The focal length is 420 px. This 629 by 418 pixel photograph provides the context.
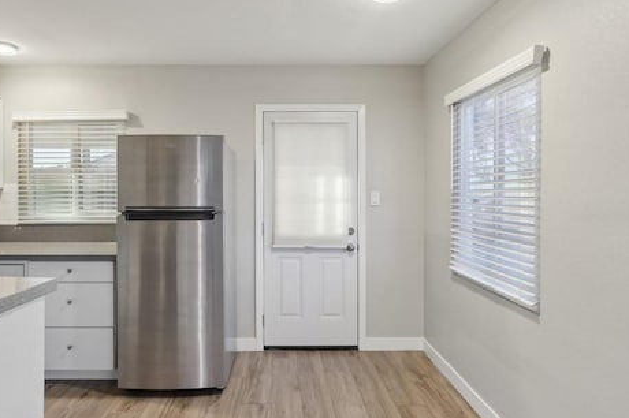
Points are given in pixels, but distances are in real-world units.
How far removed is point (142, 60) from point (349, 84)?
1.72 metres

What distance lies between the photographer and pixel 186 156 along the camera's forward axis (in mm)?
2693

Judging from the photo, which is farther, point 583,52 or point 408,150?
point 408,150

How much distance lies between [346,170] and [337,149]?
192mm

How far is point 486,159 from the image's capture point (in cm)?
257

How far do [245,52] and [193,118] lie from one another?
0.73 m

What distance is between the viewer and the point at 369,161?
141 inches

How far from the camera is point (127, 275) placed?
2695 millimetres

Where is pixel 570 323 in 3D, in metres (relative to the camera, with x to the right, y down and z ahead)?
(1.06, 0.47, 1.83)

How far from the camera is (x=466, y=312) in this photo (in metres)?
2.80

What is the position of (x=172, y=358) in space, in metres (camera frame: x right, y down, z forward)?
(-0.94, 0.99, 2.73)

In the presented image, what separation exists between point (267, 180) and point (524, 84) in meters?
2.03

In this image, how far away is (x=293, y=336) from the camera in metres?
3.58

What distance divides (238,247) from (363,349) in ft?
4.44

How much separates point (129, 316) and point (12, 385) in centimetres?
162

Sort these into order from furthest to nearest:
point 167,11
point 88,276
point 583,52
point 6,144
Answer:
point 6,144 → point 88,276 → point 167,11 → point 583,52

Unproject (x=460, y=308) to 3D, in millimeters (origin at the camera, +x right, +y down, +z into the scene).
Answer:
(971, 664, 2911)

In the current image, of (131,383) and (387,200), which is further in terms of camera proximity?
(387,200)

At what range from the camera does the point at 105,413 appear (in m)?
2.51

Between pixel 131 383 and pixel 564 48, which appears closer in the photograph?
pixel 564 48

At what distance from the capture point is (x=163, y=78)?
344 centimetres

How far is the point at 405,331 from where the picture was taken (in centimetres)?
365

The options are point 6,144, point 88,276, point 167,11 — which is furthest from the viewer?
point 6,144
